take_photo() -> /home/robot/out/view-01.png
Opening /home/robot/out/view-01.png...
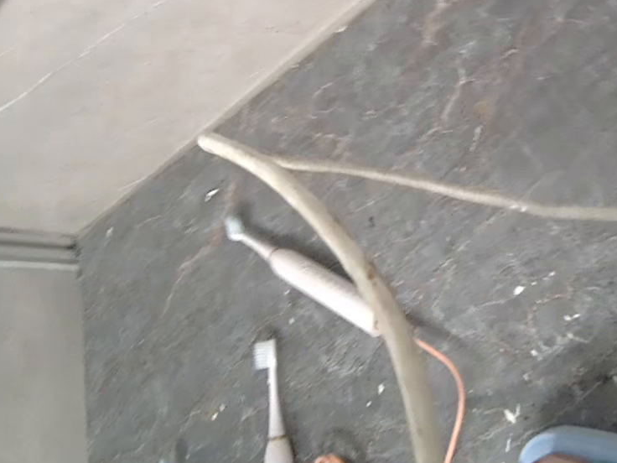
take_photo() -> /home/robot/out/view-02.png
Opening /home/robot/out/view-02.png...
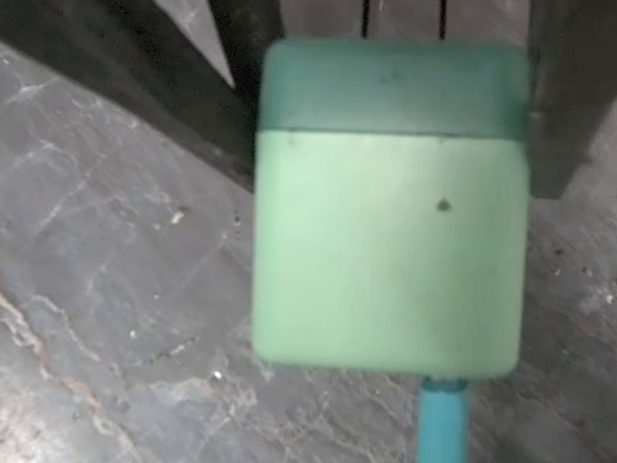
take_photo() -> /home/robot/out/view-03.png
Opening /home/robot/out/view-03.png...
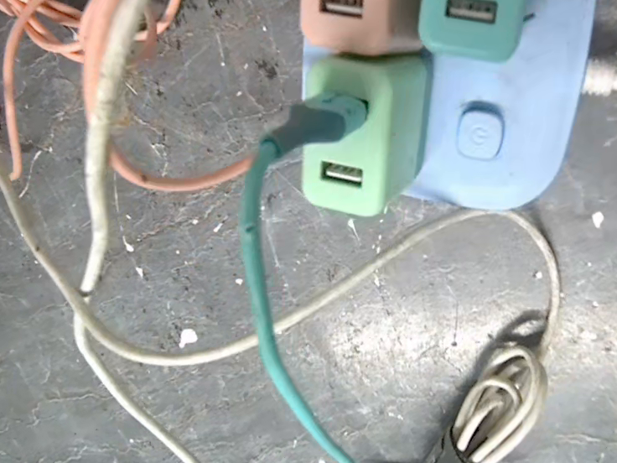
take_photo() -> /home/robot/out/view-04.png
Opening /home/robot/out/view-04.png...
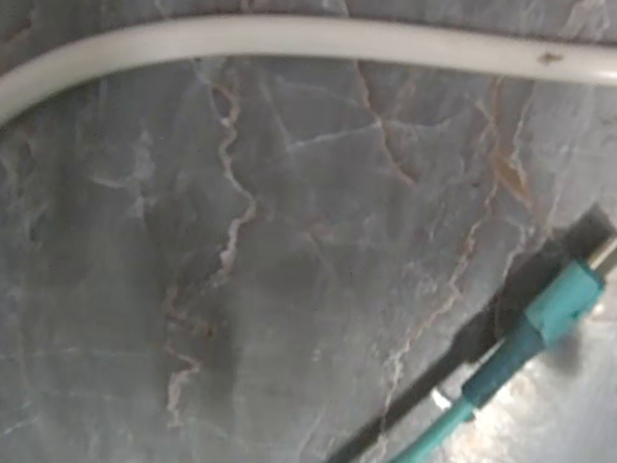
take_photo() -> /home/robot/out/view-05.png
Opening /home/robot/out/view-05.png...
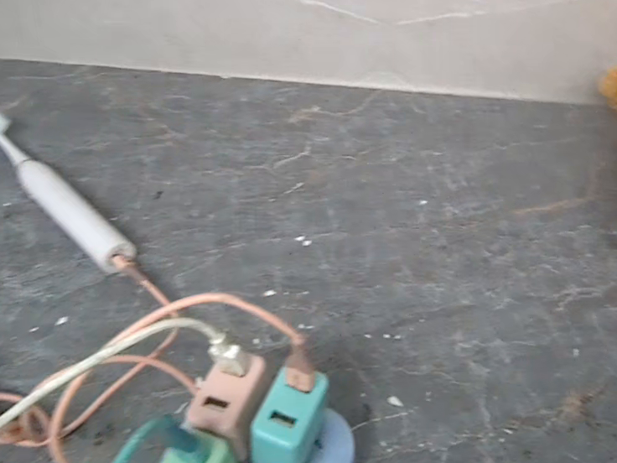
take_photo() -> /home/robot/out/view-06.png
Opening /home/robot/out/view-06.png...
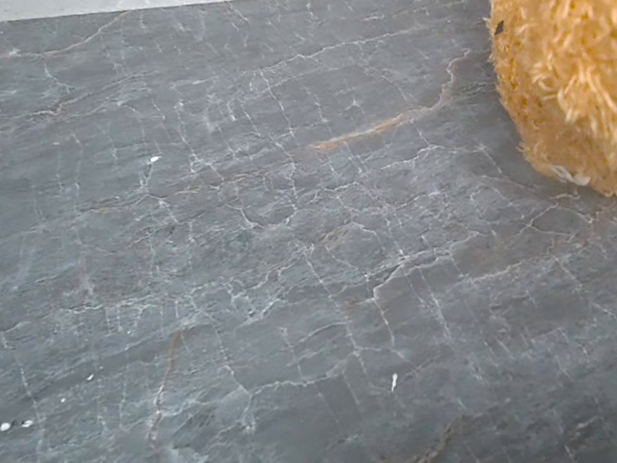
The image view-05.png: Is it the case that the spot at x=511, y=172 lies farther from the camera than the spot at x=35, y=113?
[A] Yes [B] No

[B] No

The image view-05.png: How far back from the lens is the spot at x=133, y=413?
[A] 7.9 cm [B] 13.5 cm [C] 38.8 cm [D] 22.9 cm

[C] 38.8 cm

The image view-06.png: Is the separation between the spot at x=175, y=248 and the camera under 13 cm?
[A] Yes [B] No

[B] No

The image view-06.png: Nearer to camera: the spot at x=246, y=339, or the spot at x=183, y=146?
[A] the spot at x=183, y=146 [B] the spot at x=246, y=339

[B] the spot at x=246, y=339

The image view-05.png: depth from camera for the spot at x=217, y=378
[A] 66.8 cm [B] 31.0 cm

[B] 31.0 cm

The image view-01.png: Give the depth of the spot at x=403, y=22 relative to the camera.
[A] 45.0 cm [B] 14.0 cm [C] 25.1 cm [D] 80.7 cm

[A] 45.0 cm

